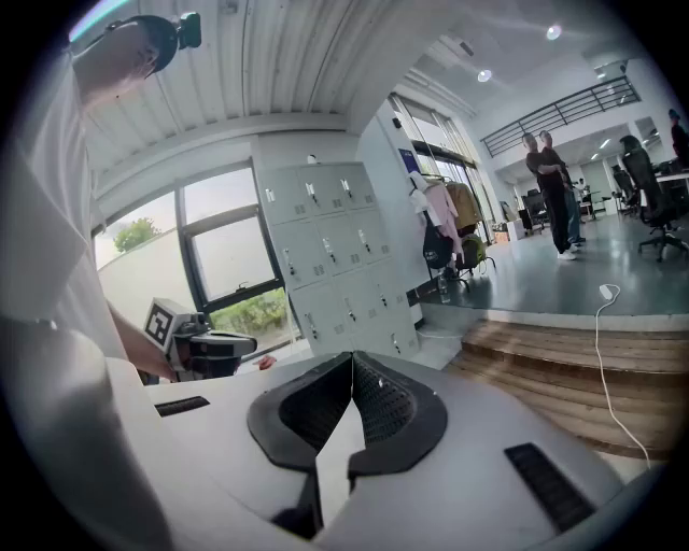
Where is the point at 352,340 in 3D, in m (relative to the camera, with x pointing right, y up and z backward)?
(0.018, -0.476, -1.120)

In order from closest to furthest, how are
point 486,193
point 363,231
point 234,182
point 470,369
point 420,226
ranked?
point 470,369, point 363,231, point 234,182, point 420,226, point 486,193

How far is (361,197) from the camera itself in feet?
3.967

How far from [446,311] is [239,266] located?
209.0 centimetres

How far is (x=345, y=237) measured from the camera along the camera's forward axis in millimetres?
1137

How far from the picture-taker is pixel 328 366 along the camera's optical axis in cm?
8.9

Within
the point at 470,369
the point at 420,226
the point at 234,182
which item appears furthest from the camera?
the point at 420,226

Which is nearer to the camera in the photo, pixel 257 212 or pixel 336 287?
pixel 336 287

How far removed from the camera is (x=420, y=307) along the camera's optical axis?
1.773 m

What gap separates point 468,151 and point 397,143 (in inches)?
148.11

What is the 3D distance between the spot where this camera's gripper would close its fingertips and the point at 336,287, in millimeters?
993

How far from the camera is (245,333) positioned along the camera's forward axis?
145.8 centimetres

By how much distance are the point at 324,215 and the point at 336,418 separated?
1.135m

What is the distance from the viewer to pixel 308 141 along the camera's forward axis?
1469 mm

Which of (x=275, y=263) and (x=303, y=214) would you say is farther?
(x=275, y=263)

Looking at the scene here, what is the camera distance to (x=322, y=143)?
1.533 metres

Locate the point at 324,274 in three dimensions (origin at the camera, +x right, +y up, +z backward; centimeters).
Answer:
(-16.9, -0.3, -106.8)

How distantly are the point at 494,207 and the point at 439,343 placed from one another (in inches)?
185.57

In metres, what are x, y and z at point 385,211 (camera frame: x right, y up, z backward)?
(0.411, 0.724, -1.774)

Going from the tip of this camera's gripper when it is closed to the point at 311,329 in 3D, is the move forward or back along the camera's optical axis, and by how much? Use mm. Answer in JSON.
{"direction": "forward", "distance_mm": 911}

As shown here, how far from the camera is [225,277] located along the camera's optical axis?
1.370m

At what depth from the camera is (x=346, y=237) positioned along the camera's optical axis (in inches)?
44.91

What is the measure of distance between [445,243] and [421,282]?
0.549 meters

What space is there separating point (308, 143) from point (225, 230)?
1.276m

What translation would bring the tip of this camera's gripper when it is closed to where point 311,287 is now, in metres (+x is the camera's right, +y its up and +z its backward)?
(-0.241, -0.034, -0.925)

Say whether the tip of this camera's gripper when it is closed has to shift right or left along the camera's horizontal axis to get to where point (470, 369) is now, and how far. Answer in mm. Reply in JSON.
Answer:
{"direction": "right", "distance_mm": 757}

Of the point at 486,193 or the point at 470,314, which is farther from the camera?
the point at 486,193
